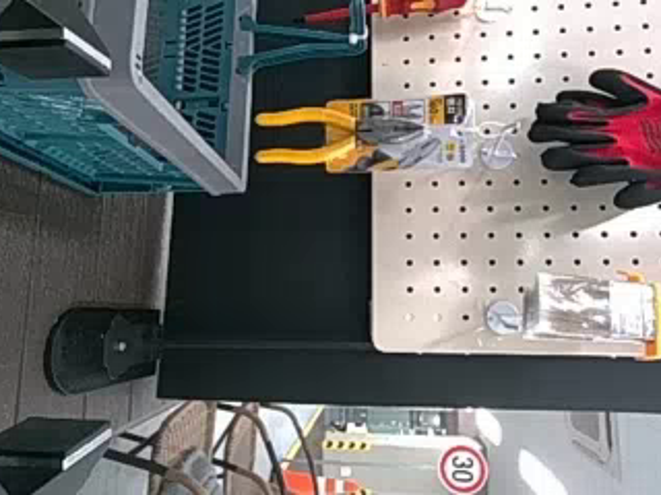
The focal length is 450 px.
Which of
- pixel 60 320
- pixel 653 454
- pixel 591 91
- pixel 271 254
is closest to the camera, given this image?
pixel 60 320

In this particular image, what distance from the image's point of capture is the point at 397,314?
494mm

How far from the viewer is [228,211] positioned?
22.66 inches

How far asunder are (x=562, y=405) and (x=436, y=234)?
230 millimetres

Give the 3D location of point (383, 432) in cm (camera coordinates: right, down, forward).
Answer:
(44.3, 156.2, 378.1)

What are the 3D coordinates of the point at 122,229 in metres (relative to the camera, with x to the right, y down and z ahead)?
(-0.231, -0.019, 0.498)

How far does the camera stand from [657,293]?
0.38 meters

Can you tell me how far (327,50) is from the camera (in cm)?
42.7

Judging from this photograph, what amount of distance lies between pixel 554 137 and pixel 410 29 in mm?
222

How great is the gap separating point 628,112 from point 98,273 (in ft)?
1.80

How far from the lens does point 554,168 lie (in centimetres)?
41.9

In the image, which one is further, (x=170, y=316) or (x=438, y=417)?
(x=438, y=417)

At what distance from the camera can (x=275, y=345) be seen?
20.38 inches

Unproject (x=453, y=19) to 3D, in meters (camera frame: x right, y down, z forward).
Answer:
(0.145, -0.269, 0.524)

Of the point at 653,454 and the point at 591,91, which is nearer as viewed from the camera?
the point at 591,91

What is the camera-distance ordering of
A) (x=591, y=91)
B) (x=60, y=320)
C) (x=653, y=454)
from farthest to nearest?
(x=653, y=454) > (x=591, y=91) > (x=60, y=320)

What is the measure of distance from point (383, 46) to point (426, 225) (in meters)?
0.22

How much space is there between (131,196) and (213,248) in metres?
0.12

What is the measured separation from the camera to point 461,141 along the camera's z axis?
1.370 feet

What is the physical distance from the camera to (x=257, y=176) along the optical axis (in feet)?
1.89

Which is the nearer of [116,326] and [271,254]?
[116,326]

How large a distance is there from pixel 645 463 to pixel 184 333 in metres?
3.85

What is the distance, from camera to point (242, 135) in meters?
0.42
